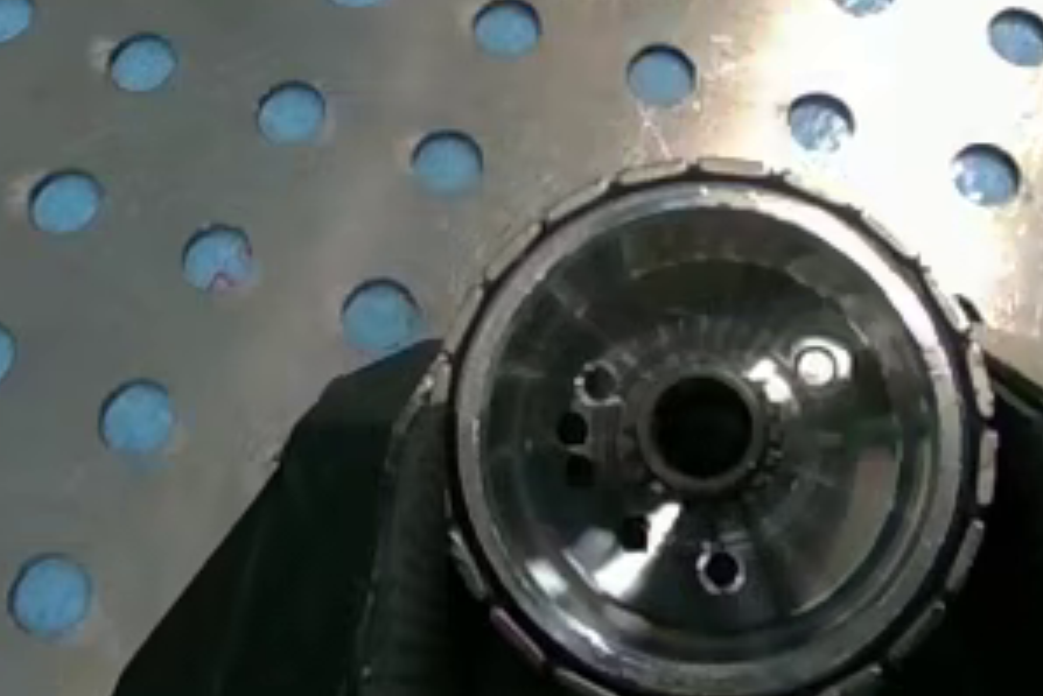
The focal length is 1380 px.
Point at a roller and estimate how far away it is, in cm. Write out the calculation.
Location: (715, 456)
Edge pixels: (518, 257), (909, 648)
Span in the image = √((909 - 518)² + (648 - 257)²) = 553 px
Actual span ≈ 3.9 cm
Distance from the camera = focal length · actual span / span in the image = 1380 · 3.9 / 553 = 9.7 cm
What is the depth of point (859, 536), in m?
0.094
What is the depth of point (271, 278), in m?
0.115
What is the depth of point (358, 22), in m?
0.126
